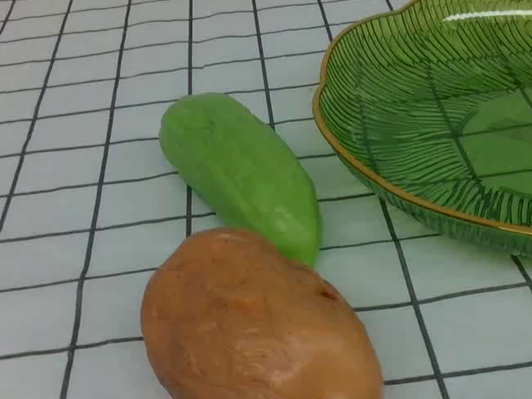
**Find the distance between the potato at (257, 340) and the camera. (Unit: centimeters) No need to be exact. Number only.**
23

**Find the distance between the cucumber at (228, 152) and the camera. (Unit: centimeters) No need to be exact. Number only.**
33

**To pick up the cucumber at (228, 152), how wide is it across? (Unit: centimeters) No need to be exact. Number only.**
4

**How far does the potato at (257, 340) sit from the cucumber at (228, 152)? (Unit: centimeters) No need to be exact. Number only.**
13

